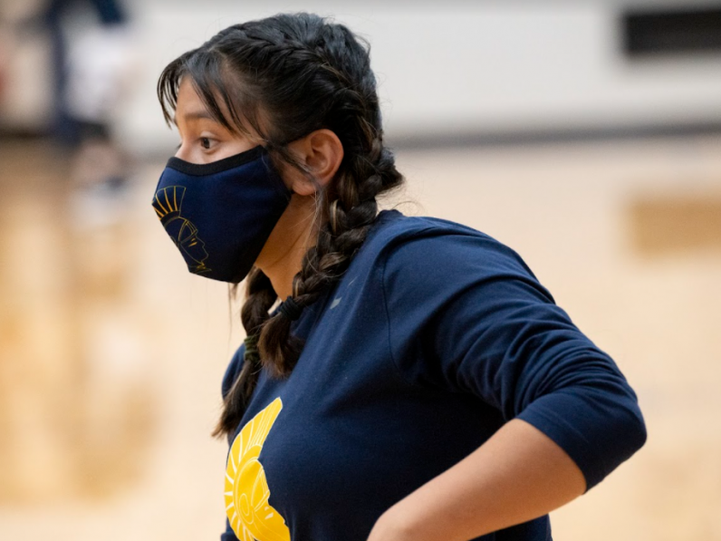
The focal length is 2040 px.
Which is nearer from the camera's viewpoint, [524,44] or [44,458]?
[44,458]

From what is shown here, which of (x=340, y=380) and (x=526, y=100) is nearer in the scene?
(x=340, y=380)

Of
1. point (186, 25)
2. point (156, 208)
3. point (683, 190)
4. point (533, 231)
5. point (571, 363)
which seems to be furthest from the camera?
point (186, 25)

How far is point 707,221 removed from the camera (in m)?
12.5

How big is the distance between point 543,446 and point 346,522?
0.42 meters

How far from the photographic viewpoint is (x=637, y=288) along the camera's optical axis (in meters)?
8.94

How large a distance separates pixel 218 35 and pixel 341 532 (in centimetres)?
61

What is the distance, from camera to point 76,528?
192 inches

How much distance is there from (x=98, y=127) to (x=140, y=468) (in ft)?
30.8

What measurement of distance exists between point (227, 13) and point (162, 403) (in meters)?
14.5

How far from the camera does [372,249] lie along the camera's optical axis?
2.06 m

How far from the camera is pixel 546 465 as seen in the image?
5.50 ft

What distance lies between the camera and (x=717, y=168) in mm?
18199

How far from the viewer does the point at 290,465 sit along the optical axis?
2043 mm

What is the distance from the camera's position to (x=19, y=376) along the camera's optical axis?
7.11 meters

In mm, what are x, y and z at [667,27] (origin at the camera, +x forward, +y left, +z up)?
(22730, -3411, 2700)

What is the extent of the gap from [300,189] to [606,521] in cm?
249

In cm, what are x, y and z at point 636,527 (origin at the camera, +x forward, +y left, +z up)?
(451, -61, -57)

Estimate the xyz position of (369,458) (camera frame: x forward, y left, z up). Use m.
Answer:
(2.00, -0.01, -0.18)

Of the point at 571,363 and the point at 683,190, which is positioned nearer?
the point at 571,363

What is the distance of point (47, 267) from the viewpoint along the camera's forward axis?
10869 mm

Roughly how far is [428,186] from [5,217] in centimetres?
317

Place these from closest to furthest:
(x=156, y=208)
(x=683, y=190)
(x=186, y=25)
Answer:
(x=156, y=208) → (x=683, y=190) → (x=186, y=25)
